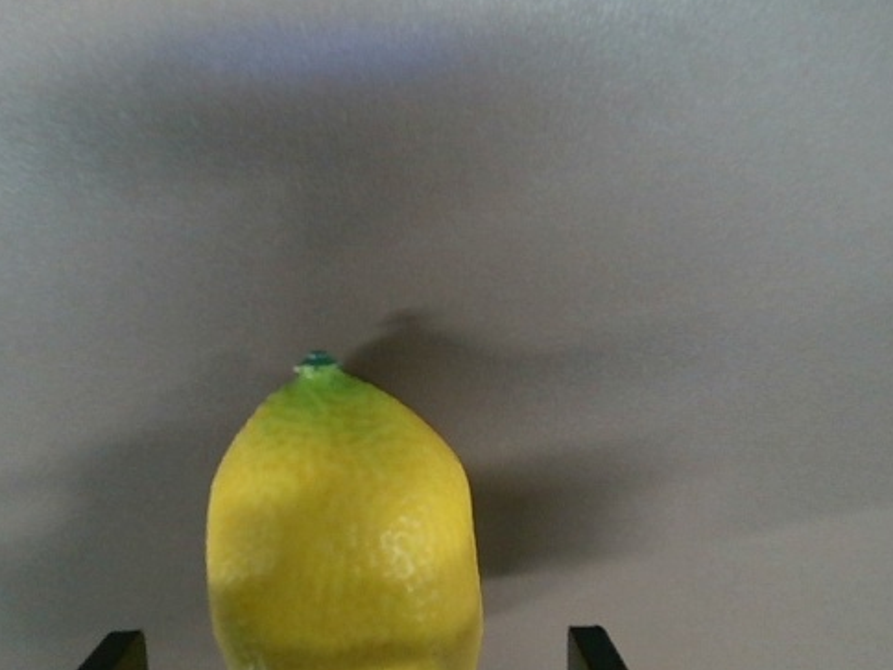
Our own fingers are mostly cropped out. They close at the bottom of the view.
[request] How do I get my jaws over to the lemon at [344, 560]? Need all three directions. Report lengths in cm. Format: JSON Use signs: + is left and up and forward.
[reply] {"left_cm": 0.1, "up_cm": 2.9, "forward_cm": -2.7}
